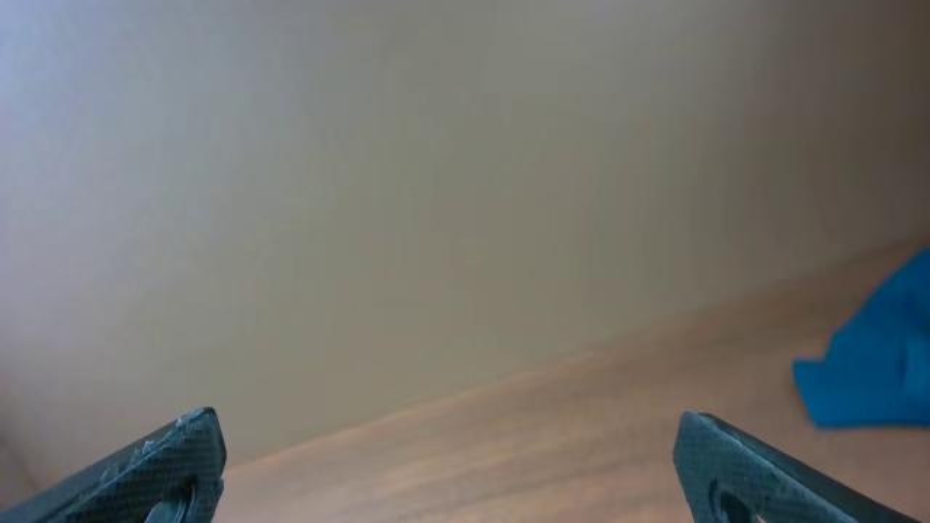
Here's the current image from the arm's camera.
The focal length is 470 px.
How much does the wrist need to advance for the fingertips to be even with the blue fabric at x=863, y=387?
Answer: around 225 millimeters
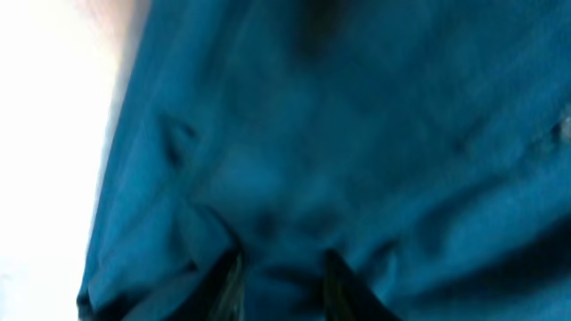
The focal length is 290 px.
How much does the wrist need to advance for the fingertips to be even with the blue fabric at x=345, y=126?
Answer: around 26 millimeters
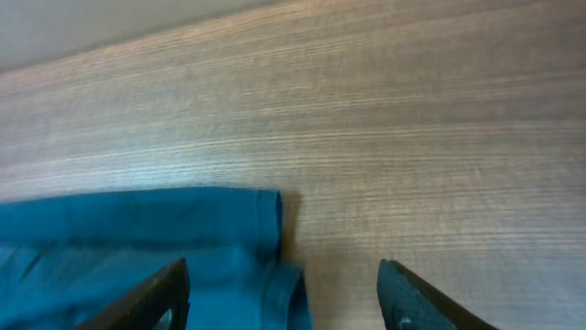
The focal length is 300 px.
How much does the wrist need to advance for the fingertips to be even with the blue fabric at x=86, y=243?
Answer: around 90 millimeters
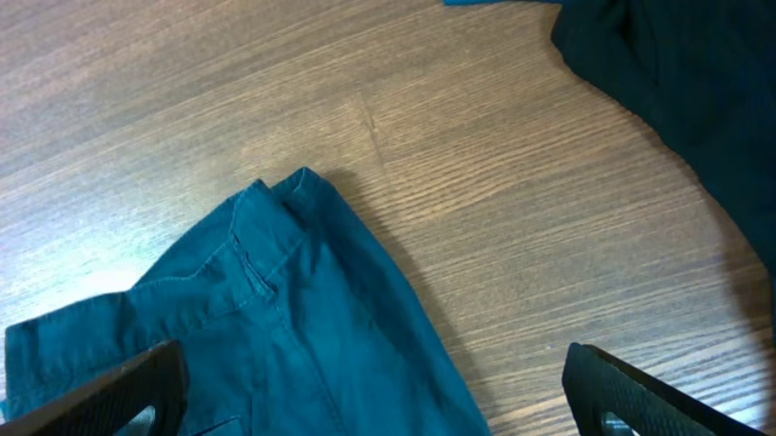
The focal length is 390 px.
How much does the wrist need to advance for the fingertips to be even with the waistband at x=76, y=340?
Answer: around 125 millimeters
